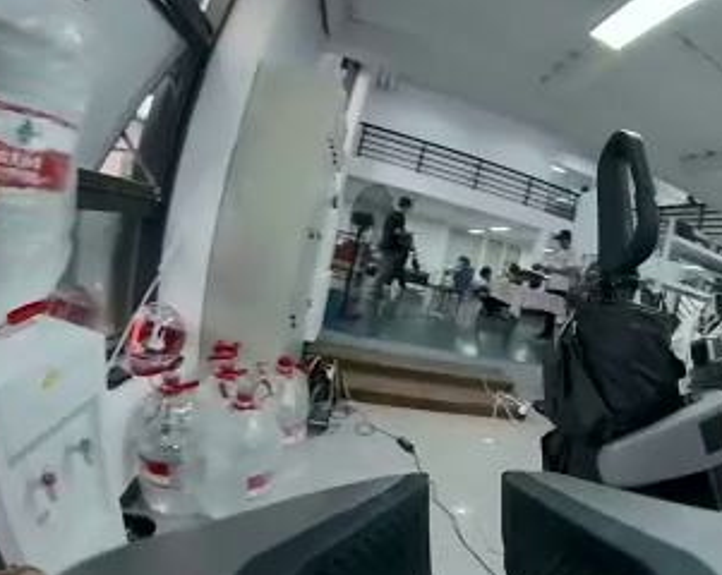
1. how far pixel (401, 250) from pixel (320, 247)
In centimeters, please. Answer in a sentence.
Between pixel (401, 250) and pixel (320, 247), the distance is 223.3cm.
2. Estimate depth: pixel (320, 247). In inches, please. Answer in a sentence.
The distance between the lens and pixel (320, 247) is 91.2in.
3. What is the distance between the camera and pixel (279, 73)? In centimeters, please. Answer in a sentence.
Looking through the camera, pixel (279, 73) is about 167.2cm away.
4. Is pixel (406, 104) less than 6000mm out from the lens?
Yes.
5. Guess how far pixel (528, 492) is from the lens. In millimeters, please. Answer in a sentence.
From the viewpoint of this photo, pixel (528, 492) is 80mm away.
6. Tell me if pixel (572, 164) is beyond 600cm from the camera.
No.
